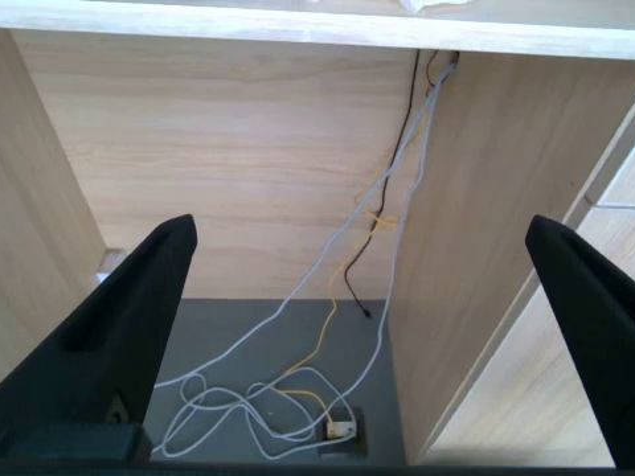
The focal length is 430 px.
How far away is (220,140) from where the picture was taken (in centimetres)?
89.6

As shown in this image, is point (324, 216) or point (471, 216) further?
point (324, 216)

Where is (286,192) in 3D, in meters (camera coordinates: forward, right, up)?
(0.984, -0.067, 0.098)

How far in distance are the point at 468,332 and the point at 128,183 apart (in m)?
0.751

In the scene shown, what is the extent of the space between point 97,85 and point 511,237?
2.439 feet

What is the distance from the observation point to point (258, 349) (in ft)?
3.734

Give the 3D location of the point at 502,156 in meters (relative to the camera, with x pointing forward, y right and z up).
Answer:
(0.553, 0.231, 0.101)

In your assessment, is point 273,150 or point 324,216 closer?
point 273,150

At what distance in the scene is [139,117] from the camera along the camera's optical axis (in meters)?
0.861

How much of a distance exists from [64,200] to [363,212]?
61.9 cm

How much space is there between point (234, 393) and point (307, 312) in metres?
0.278

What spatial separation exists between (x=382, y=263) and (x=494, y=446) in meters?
0.486

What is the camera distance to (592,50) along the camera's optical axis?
27.4 cm

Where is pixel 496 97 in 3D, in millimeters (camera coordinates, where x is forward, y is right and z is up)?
(573, 232, 181)

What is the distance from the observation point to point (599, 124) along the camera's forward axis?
369mm

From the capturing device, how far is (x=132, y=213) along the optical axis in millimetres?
1032

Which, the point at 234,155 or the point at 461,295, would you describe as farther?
the point at 234,155

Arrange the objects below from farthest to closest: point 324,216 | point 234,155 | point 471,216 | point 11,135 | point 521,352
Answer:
1. point 324,216
2. point 234,155
3. point 11,135
4. point 471,216
5. point 521,352

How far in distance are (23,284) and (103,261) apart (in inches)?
11.21

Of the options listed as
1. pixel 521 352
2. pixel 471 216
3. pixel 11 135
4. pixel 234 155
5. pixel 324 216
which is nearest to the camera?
pixel 521 352

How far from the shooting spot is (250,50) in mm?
780

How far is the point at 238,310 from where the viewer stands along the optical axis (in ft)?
3.982

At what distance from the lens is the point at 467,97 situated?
0.671m
